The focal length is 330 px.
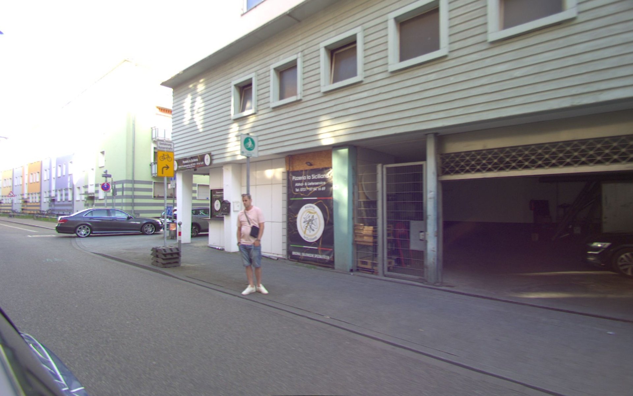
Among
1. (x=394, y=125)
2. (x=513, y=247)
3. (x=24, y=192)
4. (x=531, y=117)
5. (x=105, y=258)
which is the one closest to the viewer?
(x=531, y=117)

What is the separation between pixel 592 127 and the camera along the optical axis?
17.3 feet

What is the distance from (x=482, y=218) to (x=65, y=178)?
134 ft

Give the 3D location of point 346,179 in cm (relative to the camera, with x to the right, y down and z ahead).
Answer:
(84, -41, 790)

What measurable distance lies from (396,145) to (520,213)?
387 inches

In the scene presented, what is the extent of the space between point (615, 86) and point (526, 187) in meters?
11.4

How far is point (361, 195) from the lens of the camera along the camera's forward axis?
806cm

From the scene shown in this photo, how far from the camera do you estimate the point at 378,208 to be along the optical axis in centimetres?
748

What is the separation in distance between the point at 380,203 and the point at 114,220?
14.9m

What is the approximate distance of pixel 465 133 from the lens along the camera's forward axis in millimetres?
6558

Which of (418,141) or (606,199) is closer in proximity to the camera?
(418,141)

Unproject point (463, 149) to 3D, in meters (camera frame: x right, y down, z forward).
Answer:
(3.05, -0.92, 6.61)

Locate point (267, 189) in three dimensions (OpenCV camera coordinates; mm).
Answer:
(-1410, -239, 10438)

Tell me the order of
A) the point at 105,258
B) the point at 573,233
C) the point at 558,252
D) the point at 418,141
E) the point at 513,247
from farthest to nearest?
1. the point at 573,233
2. the point at 513,247
3. the point at 558,252
4. the point at 105,258
5. the point at 418,141

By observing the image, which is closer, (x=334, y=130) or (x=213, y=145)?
(x=334, y=130)

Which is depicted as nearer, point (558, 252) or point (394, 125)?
point (394, 125)

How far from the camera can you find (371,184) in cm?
832

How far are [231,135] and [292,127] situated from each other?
284 cm

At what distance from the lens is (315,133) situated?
826cm

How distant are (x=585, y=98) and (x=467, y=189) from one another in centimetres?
1186

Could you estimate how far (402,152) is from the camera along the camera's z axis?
9305mm

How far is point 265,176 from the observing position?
1048 centimetres

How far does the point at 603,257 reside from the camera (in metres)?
7.57
